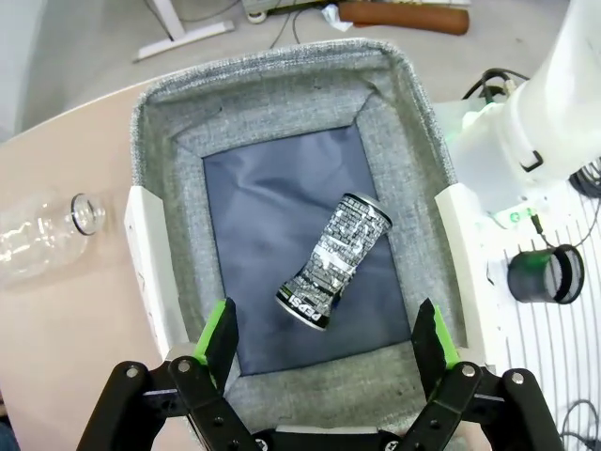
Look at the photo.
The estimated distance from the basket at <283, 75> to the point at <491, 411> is 26.6 cm.
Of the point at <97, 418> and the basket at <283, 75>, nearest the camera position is the point at <97, 418>.
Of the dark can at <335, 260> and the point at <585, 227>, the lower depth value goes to the dark can at <335, 260>.
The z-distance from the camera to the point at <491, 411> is 8.4 cm.
